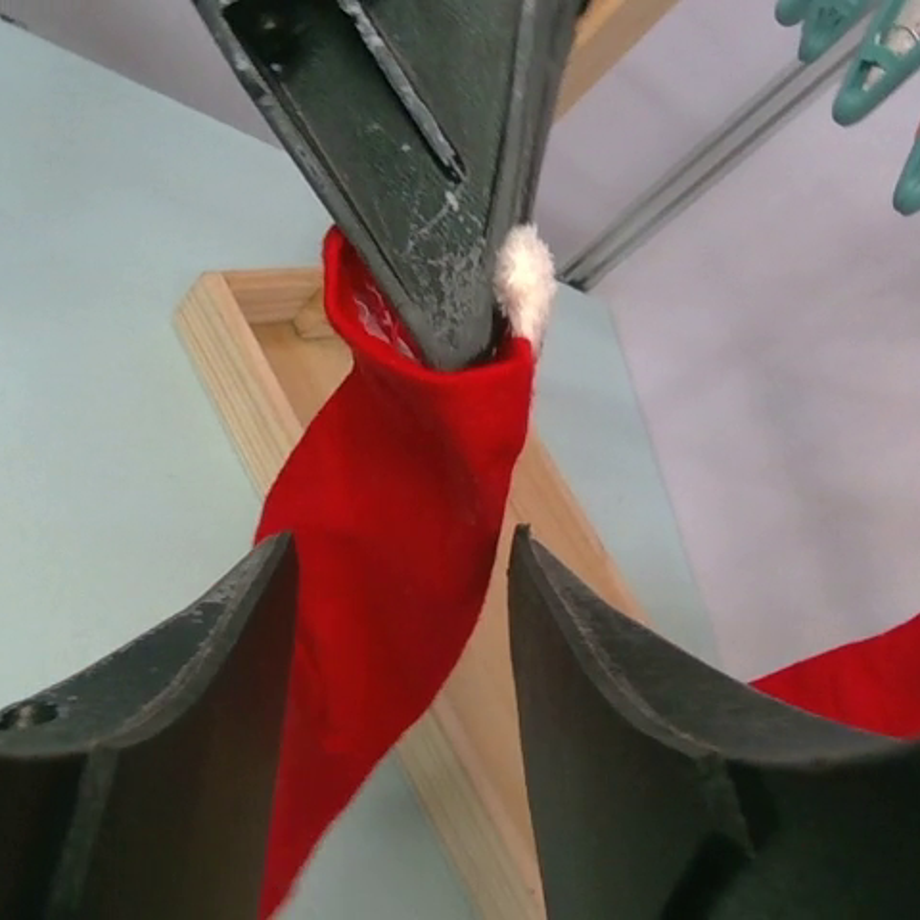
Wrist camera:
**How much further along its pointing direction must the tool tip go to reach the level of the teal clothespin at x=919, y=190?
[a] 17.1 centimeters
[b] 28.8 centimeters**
a

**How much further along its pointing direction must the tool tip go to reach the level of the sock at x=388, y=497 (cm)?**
0.9 centimeters.

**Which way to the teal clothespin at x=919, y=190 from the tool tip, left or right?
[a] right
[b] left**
a

